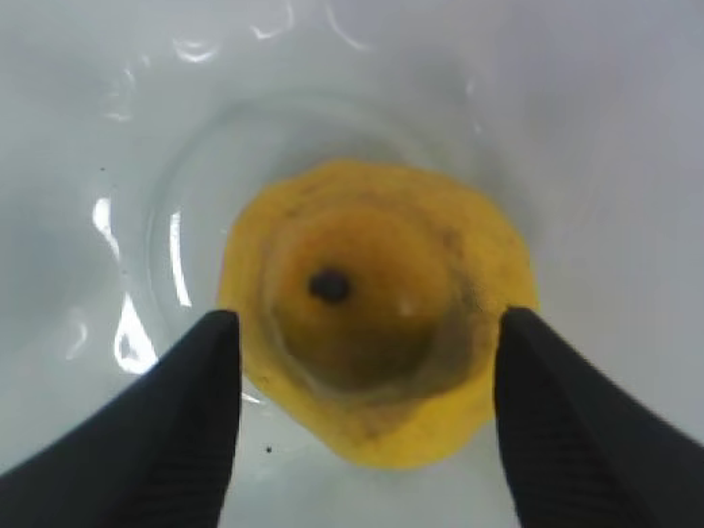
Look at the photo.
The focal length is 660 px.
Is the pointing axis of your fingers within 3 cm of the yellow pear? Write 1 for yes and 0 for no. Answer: 1
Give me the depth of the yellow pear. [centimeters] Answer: 12.0
